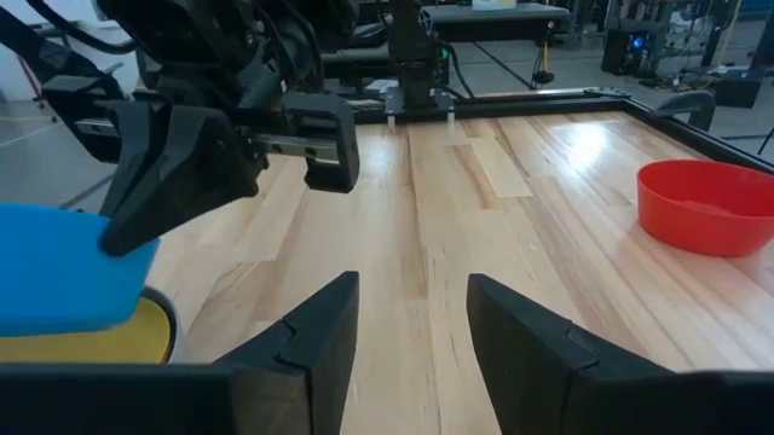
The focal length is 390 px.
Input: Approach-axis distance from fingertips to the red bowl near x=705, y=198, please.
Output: about 11.0 in
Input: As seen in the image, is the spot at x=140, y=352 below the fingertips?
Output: yes
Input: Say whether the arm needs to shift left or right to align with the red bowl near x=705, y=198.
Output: right
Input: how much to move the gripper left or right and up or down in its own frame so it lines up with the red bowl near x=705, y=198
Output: 12.4 in to the right and 2.4 in down
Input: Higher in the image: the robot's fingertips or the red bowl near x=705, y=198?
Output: the red bowl near x=705, y=198
